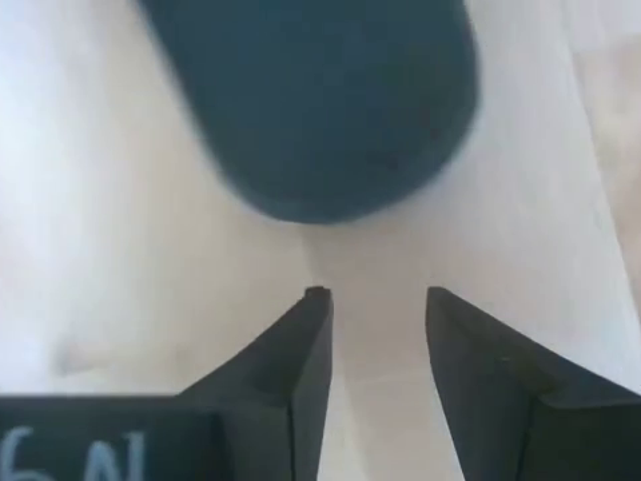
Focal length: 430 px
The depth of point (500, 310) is 133 millimetres.
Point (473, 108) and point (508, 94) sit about 12 millimetres from each other.
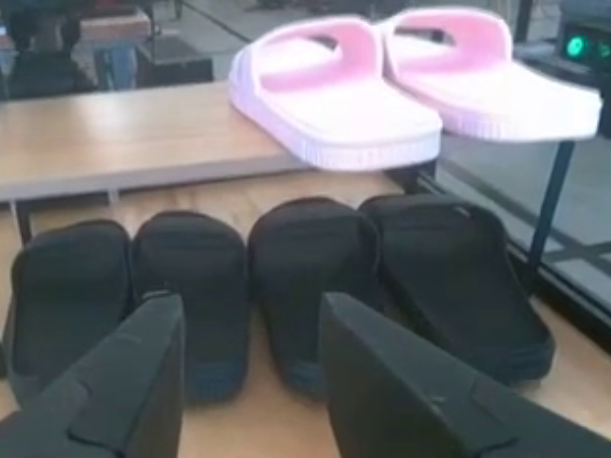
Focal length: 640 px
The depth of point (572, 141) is 427 millimetres.
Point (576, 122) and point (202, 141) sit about 223 millimetres from each other.
